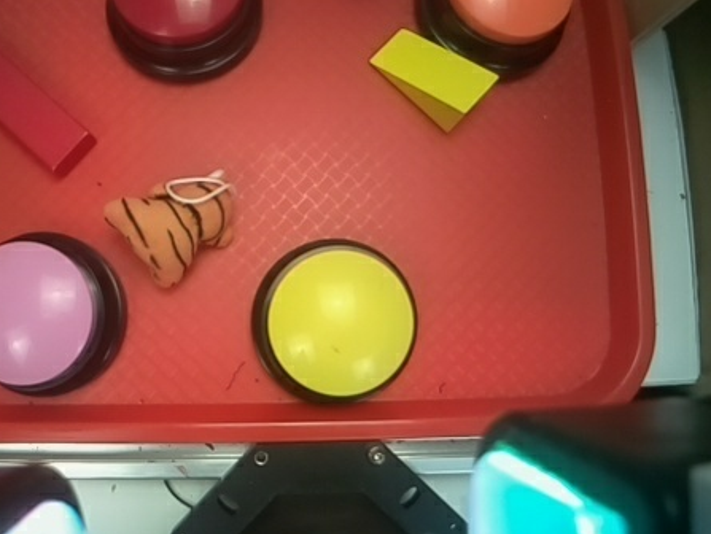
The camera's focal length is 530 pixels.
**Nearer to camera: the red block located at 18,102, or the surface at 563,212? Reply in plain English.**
The red block located at 18,102 sits closer.

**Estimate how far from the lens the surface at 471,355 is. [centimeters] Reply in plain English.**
Its depth is about 29.7 cm.

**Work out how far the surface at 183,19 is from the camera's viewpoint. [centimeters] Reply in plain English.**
Around 26.0 cm.

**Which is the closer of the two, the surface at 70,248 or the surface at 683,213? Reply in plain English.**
The closer one is the surface at 70,248.

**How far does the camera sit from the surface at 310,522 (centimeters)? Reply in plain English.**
21.7 cm from the camera.

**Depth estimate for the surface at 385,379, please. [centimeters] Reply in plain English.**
Depth: 25.5 cm.

